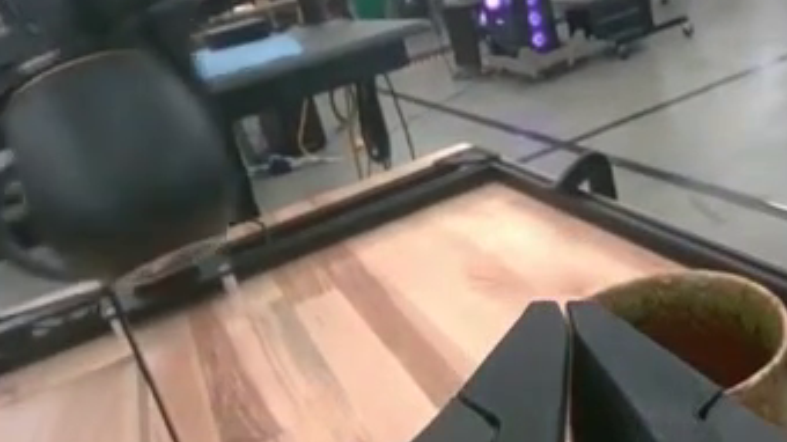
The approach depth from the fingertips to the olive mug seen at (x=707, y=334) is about 0.208 meters.
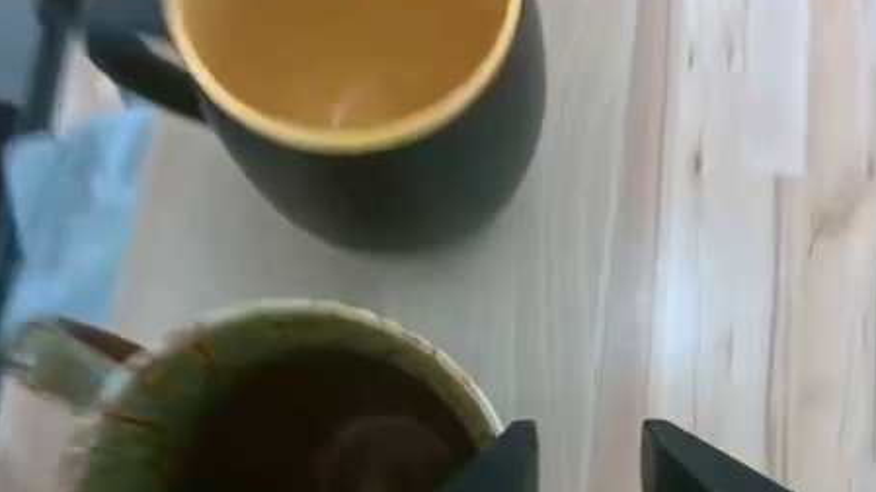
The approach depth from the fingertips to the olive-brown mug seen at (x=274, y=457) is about 0.074 meters.
